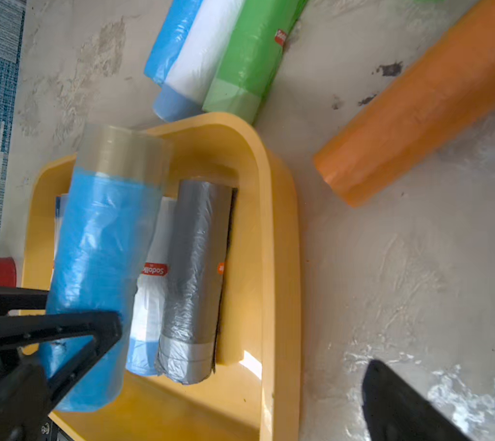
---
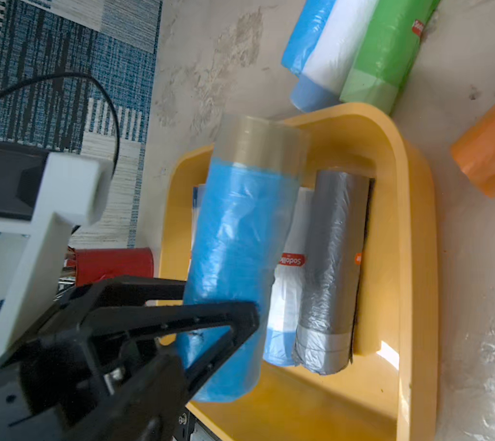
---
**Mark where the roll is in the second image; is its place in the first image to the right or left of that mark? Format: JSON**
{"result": "left"}

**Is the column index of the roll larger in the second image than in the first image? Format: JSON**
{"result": "yes"}

